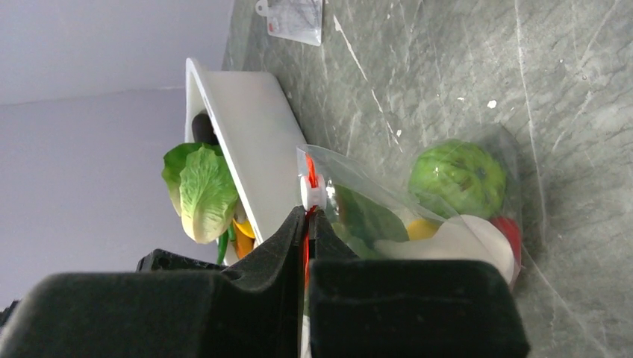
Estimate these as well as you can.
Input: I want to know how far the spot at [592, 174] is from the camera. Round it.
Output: ~22 cm.
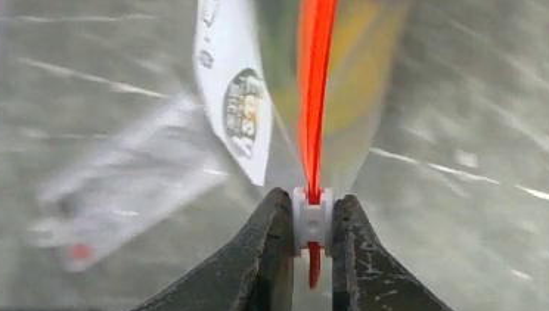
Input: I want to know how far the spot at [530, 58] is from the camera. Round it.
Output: ~36 cm.
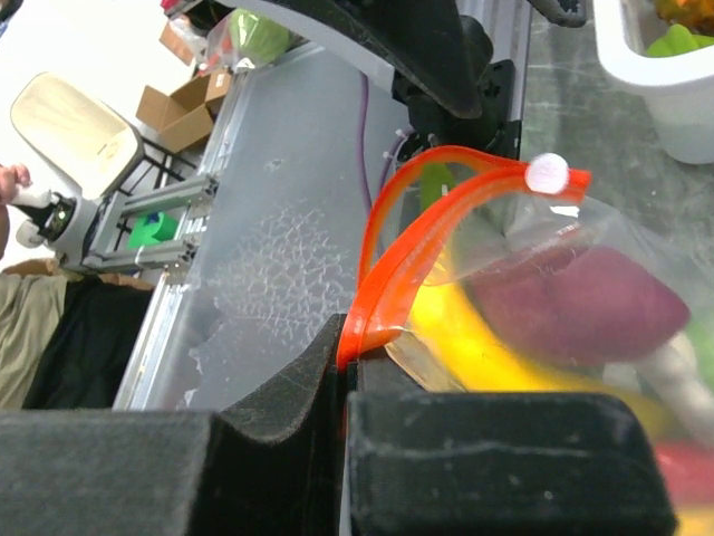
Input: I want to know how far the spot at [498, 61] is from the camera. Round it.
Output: ~53 cm.
